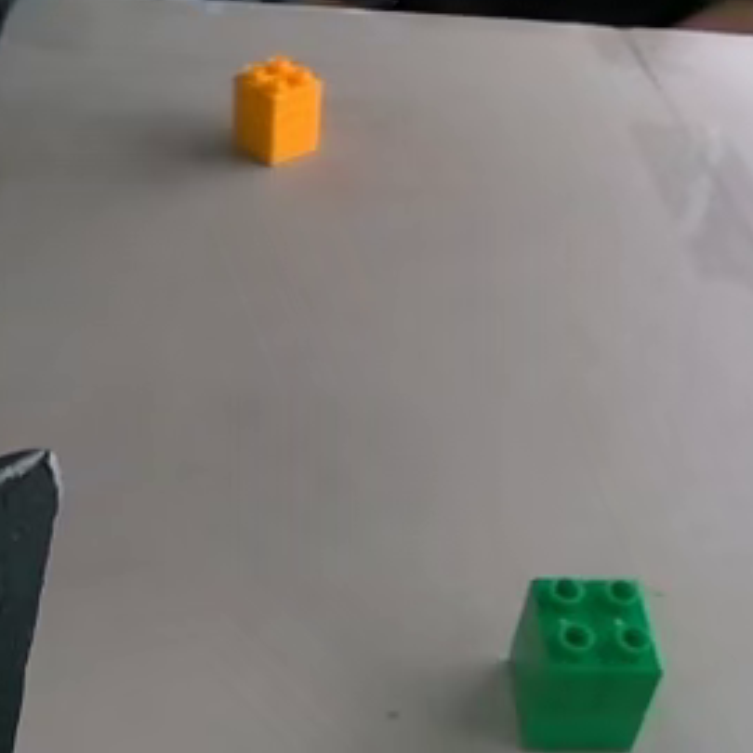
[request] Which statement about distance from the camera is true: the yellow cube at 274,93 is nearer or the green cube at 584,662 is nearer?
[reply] the green cube is nearer
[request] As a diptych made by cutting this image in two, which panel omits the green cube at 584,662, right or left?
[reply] left
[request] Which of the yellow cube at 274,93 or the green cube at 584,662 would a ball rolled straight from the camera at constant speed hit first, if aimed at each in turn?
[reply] the green cube
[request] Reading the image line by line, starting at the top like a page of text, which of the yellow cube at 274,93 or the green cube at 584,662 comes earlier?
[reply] the yellow cube
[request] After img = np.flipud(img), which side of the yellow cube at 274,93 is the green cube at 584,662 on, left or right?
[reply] right
